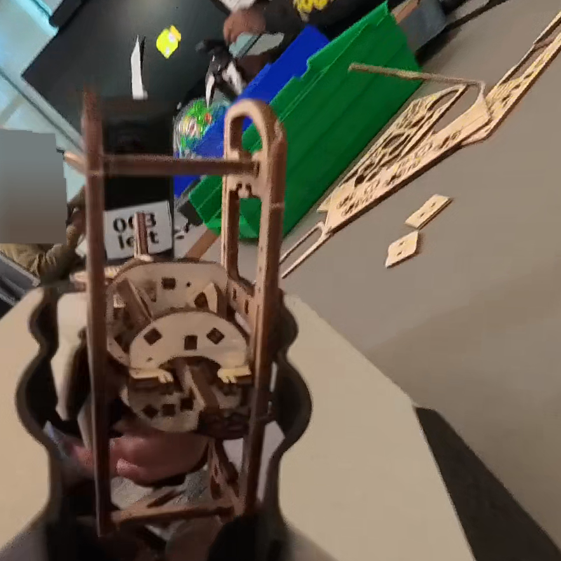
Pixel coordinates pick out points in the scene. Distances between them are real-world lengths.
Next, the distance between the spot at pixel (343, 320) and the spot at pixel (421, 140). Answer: 25.0cm.
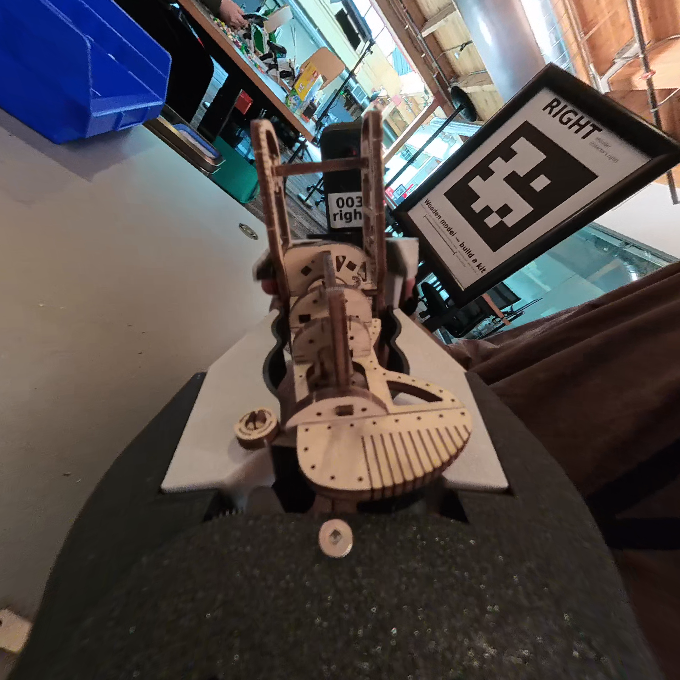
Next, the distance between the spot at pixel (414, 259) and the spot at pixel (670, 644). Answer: 28.9cm.
